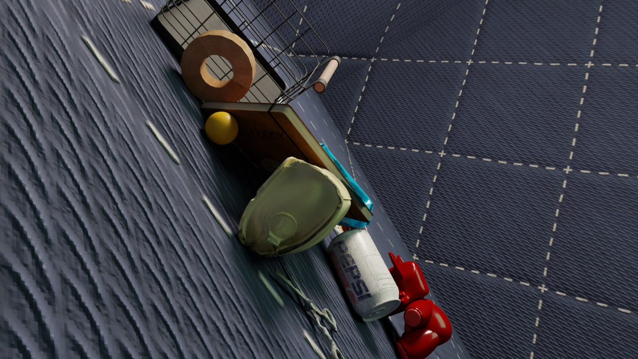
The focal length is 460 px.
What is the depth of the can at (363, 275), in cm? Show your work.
Edge pixels: (342, 232), (385, 316)
Actual size ~ 15.4 cm
Apparent size = sqrt((385 - 342)**2 + (316 - 232)**2) = 94 px
Depth = focal length * actual size / apparent size = 460 * 15.4 / 94 = 75.4 cm
